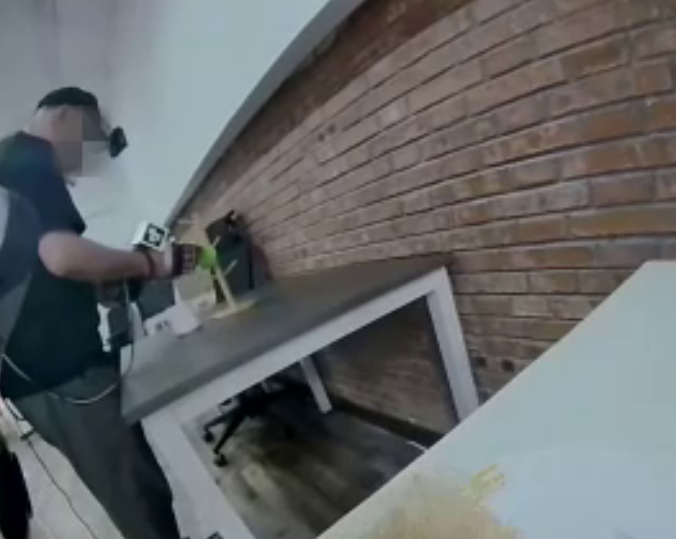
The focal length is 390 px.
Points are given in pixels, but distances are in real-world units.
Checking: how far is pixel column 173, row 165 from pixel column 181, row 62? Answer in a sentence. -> The segment joining pixel column 173, row 165 and pixel column 181, row 62 has a length of 71.9 centimeters.
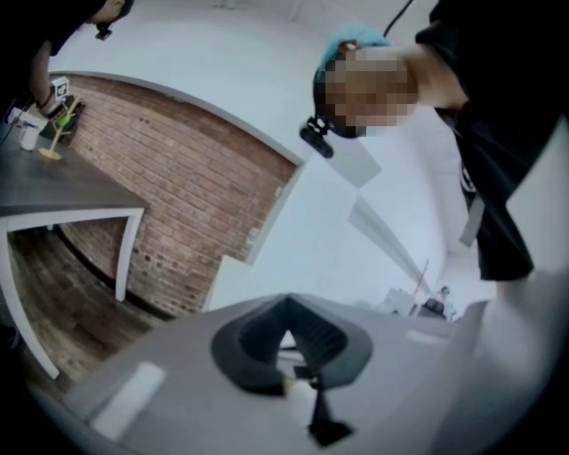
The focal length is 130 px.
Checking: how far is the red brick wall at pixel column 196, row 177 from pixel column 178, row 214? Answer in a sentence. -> The segment joining the red brick wall at pixel column 196, row 177 and pixel column 178, row 214 has a length of 23.4 centimeters.
